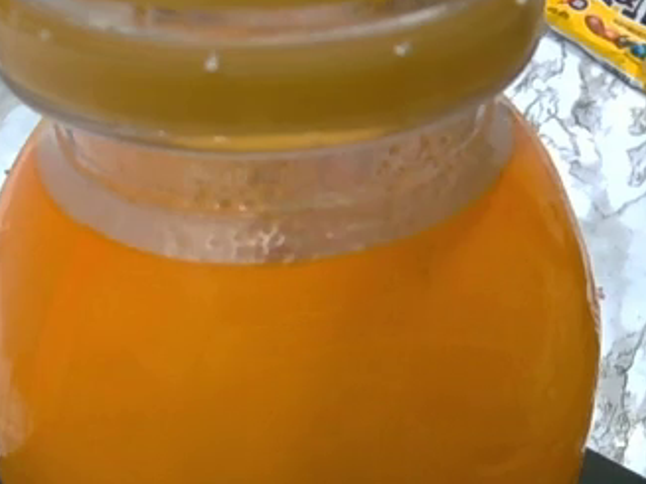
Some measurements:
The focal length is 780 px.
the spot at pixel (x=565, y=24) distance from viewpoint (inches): 19
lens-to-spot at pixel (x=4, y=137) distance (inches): 16
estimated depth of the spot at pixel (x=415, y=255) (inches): 2
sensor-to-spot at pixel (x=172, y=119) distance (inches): 2
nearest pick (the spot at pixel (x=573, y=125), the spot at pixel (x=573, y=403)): spot at pixel (x=573, y=403)
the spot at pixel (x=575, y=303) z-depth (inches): 3
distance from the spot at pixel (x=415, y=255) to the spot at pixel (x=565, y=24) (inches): 18
